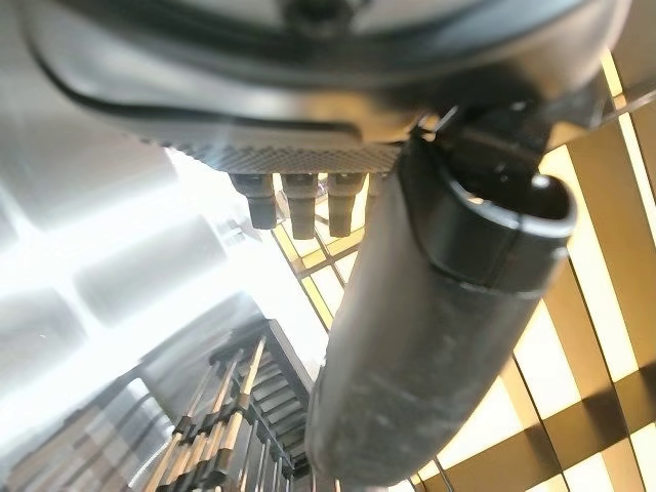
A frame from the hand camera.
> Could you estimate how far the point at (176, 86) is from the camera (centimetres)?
It's 4.9 cm away.
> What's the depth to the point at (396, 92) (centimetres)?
The point at (396, 92) sits about 4.8 cm away.
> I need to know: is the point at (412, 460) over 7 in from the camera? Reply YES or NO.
NO.
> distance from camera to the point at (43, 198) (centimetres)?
Looks like 30.7 cm.
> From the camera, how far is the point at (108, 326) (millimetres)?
Looks like 321 mm.
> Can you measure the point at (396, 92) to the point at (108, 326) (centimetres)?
Estimated: 38.2 cm.
